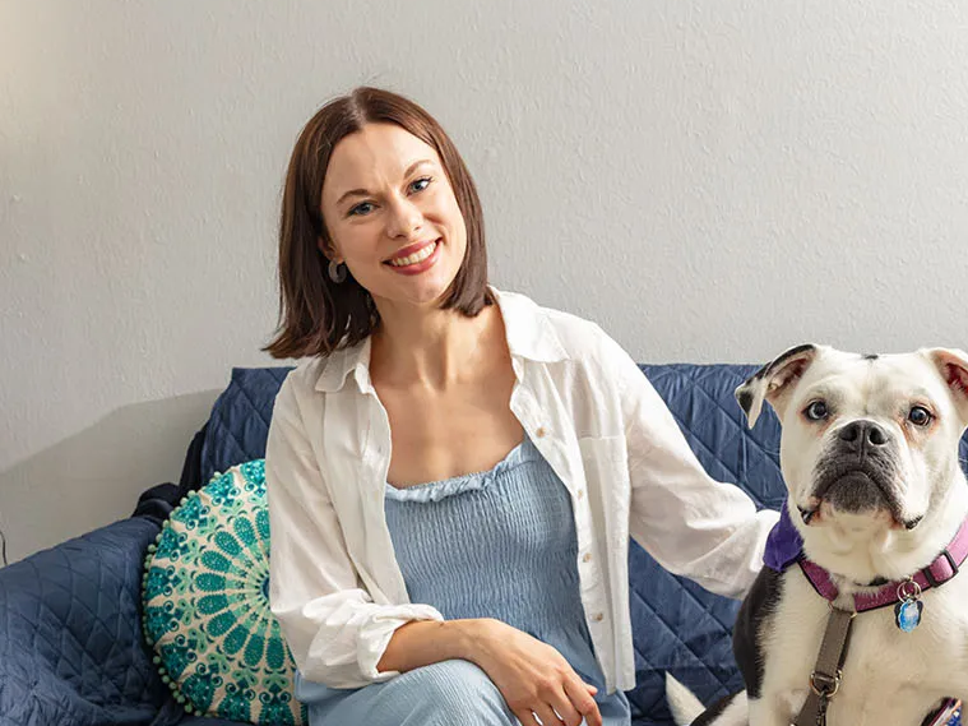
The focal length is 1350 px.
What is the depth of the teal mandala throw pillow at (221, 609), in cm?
202.3
